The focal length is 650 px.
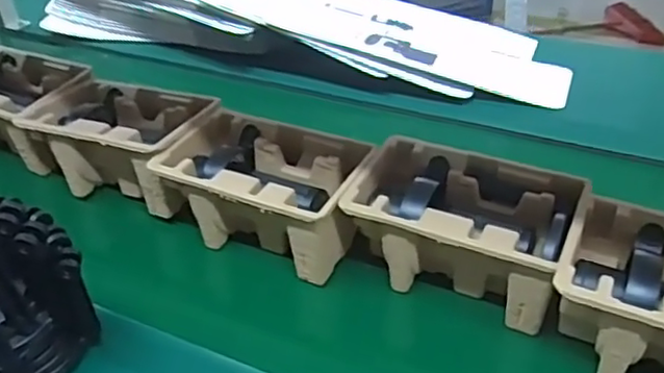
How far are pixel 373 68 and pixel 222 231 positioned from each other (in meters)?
0.432

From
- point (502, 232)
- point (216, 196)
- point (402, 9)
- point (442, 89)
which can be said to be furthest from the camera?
point (402, 9)

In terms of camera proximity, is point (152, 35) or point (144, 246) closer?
point (144, 246)

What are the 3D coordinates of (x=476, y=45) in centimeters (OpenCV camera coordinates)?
(24.7, -24.2, 110.8)

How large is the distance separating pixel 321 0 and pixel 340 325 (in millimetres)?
709

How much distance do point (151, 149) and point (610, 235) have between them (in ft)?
1.623

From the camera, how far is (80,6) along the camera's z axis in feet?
4.235

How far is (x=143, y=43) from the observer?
1265mm

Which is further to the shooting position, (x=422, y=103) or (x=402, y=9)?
(x=402, y=9)

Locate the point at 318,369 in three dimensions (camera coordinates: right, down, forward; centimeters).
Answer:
(-1.5, 21.8, 77.0)

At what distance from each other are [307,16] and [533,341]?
2.343ft

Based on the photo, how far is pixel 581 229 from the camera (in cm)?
60.5

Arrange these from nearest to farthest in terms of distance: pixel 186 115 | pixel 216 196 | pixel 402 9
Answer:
1. pixel 216 196
2. pixel 186 115
3. pixel 402 9

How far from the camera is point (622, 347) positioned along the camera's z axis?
560 mm

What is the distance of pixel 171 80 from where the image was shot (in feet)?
4.216

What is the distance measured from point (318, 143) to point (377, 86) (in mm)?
330

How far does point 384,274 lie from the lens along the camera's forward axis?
2.326 feet

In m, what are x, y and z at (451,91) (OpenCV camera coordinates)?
(0.191, -0.153, 1.038)

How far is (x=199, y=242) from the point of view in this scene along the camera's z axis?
2.655ft

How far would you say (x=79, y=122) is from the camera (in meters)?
0.806

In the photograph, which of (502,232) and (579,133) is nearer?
(502,232)

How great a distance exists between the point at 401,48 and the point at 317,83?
16.7 cm

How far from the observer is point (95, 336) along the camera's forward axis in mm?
641
